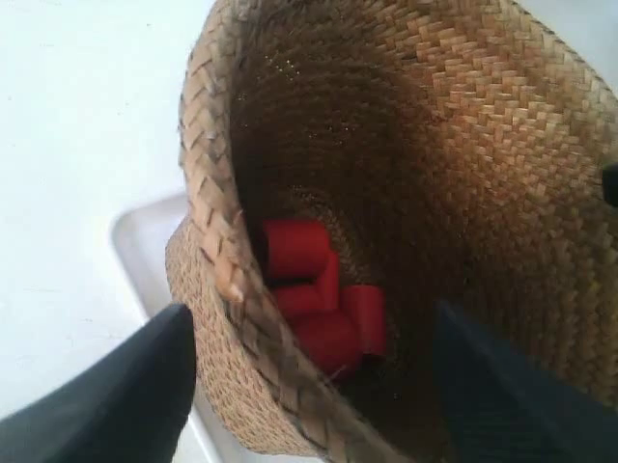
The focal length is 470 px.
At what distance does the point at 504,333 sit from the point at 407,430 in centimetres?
9.0

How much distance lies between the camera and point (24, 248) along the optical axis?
1.088 ft

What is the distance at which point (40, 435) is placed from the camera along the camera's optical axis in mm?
65

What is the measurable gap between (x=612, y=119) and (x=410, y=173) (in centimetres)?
13.1

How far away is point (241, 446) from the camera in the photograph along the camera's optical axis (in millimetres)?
335

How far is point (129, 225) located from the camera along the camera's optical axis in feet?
1.21

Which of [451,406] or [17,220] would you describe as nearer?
[451,406]

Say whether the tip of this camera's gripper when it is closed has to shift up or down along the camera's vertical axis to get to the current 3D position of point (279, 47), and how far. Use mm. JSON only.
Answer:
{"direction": "up", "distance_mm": 111}

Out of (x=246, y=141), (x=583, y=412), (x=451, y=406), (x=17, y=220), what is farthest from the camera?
(x=17, y=220)

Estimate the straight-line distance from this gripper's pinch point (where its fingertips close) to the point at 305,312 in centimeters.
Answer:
23.1

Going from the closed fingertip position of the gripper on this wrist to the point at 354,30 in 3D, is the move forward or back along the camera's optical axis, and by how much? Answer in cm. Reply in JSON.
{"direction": "forward", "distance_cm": 14.3}

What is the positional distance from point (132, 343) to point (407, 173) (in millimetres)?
291

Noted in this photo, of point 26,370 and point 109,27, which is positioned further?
point 109,27

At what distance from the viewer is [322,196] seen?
1.302 feet

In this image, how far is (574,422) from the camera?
0.07 m

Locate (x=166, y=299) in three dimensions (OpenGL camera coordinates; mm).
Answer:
(-104, -66, -354)

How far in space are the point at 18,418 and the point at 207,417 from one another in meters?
0.28

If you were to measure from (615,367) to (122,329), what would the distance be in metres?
0.30

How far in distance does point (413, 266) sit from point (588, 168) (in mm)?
145

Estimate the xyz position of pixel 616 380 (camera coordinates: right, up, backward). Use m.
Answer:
(0.153, -0.084, -0.237)

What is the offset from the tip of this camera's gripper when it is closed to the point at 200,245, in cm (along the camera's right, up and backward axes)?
(-3.2, 2.2, -1.5)

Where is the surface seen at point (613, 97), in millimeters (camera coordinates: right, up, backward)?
(169, 62, -265)

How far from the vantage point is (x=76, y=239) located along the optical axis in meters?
0.35

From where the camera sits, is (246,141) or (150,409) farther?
(246,141)

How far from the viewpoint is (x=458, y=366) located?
0.332 ft

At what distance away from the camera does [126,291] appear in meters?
0.35

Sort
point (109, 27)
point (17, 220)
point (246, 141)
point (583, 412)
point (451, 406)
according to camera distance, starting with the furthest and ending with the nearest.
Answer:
point (109, 27) > point (17, 220) > point (246, 141) > point (451, 406) > point (583, 412)
